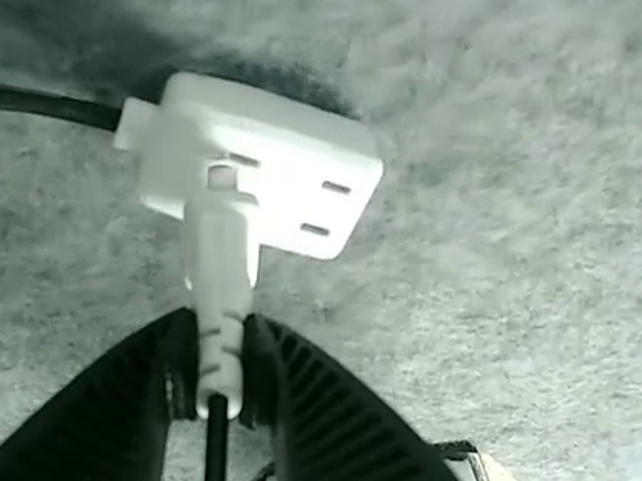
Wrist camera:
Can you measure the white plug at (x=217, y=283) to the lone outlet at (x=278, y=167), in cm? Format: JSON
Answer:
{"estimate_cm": 3.2}
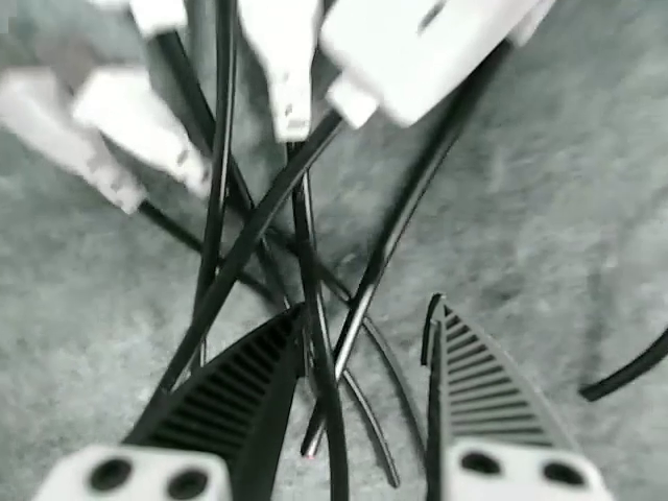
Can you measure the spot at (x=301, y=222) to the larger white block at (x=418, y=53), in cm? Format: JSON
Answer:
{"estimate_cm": 5.0}
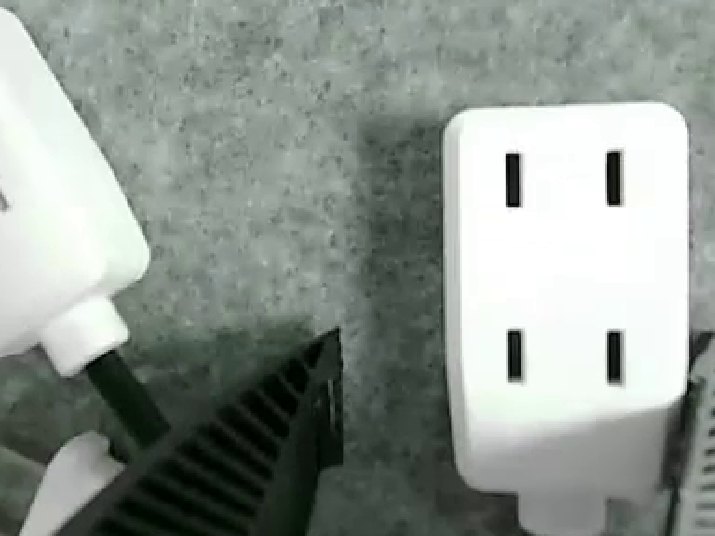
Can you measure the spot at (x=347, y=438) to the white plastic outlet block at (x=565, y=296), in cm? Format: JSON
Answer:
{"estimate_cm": 4.1}
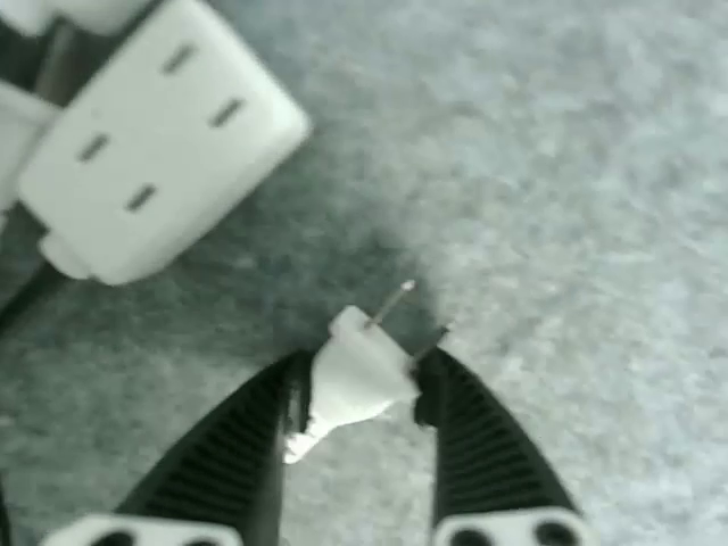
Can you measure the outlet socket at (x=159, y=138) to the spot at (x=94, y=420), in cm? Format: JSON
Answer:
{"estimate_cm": 7.3}
